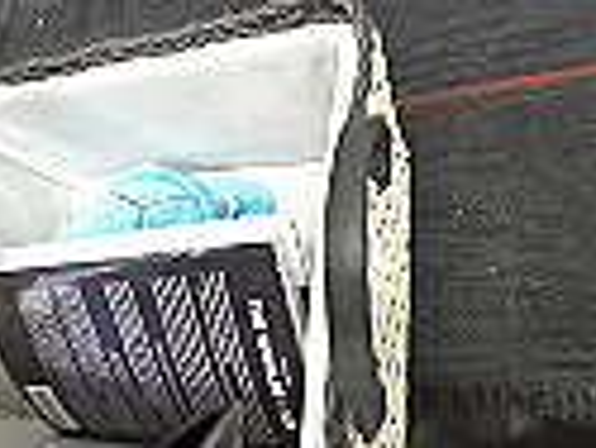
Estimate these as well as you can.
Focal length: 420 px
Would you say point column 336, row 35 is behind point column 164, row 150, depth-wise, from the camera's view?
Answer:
Nope.
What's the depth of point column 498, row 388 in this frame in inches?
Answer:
11.3 in.
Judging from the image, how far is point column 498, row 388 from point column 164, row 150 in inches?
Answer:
13.0 in.
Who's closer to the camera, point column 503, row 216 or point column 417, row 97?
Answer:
Point column 503, row 216.
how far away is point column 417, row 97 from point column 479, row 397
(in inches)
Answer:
10.1 in.
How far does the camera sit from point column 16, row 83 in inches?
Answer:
12.4 in.
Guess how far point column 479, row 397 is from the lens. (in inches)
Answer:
11.4 in.
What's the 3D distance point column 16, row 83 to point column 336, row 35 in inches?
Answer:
9.9 in.
